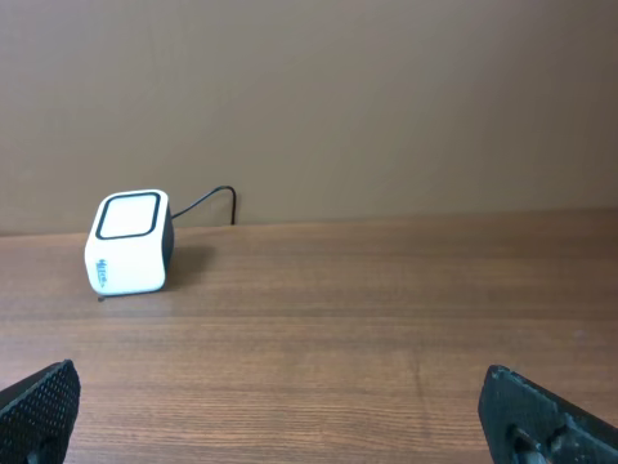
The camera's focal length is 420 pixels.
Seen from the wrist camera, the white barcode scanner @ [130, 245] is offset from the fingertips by 171 mm to the left.
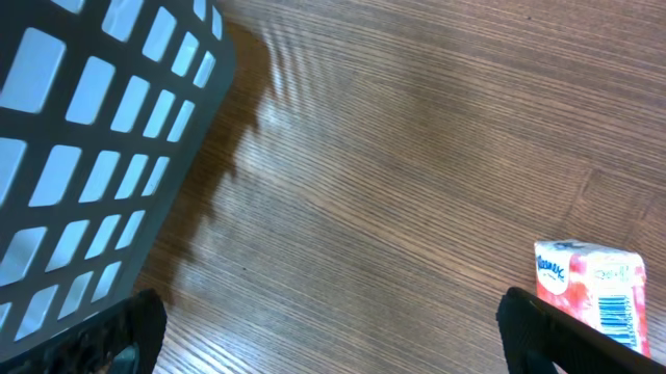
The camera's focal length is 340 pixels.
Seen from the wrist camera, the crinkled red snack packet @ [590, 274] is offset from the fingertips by 126 mm to the right.
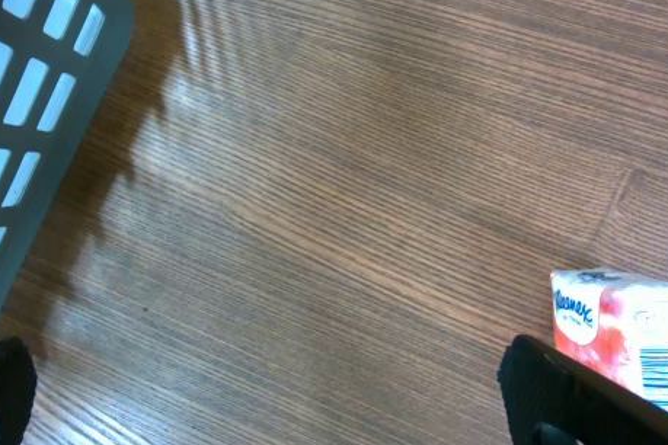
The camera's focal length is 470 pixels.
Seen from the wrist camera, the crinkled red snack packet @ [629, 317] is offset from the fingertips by 126 mm to the right.
